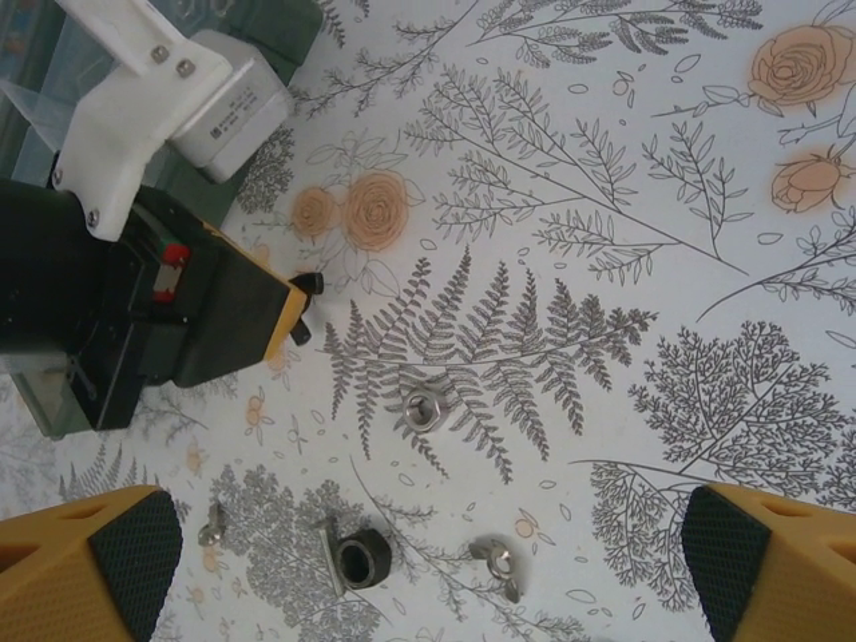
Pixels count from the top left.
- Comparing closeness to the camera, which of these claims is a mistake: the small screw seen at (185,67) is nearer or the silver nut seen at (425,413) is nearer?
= the silver nut is nearer
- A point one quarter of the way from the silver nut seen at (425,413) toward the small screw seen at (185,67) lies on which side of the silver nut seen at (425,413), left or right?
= left
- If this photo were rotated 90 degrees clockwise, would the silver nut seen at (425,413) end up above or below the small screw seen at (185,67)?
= below
